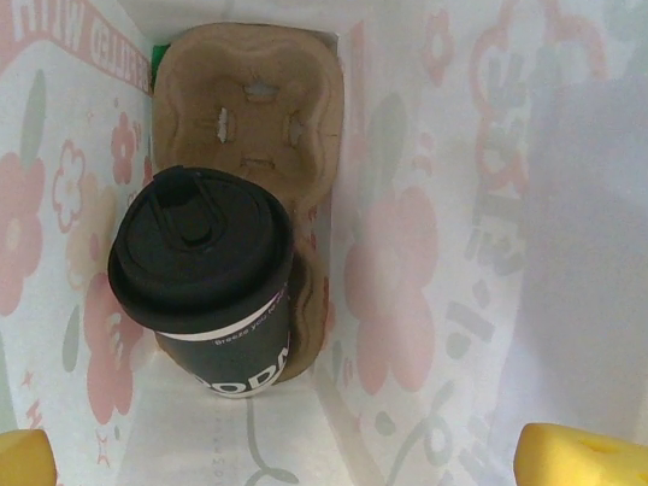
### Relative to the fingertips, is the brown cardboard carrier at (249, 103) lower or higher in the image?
higher

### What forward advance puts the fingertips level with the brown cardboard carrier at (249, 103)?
22.3 cm

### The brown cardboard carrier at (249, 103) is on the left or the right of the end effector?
left

